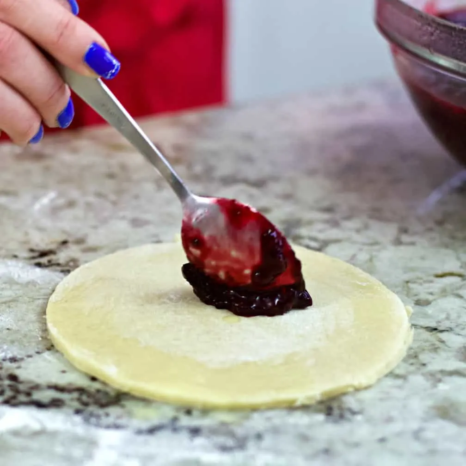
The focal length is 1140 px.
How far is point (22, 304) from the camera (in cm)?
43.4
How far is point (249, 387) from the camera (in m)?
0.377
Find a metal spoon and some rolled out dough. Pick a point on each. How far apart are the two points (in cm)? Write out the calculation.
Metal spoon: pixel (193, 207), depth ≈ 43.0 cm
Rolled out dough: pixel (225, 346), depth ≈ 39.6 cm
Difference across the image ≈ 5.1 cm
Depth difference = 43.0 - 39.6 = 3.4 cm
Straight-line distance = sqrt(difference across the image^2 + depth difference^2) = sqrt(5.1^2 + 3.4^2) = 6.1 cm
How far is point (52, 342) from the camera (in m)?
0.408
